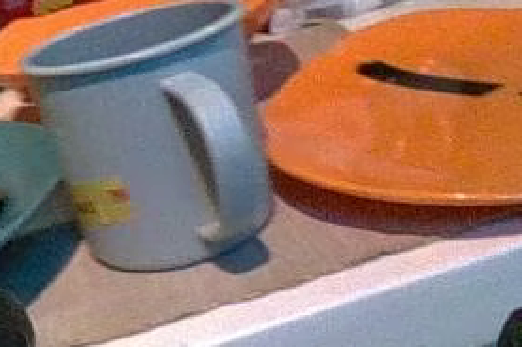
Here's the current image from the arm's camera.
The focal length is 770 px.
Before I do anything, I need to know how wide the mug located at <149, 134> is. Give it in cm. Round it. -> 7 centimeters
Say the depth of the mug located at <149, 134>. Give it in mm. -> 245 millimeters
